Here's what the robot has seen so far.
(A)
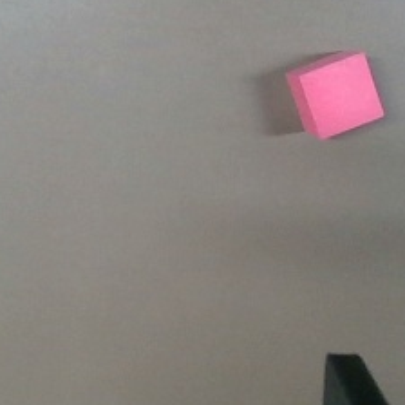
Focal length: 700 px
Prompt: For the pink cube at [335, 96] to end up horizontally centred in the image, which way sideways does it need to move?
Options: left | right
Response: left

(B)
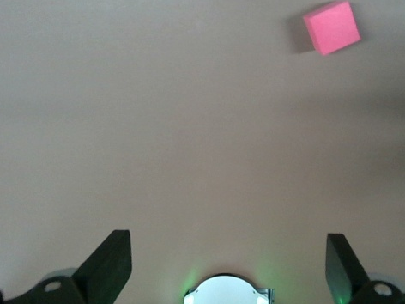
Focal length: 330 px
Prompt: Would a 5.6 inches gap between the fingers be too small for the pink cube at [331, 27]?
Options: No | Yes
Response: No

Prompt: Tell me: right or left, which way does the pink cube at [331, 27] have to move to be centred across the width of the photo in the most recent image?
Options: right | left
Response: left

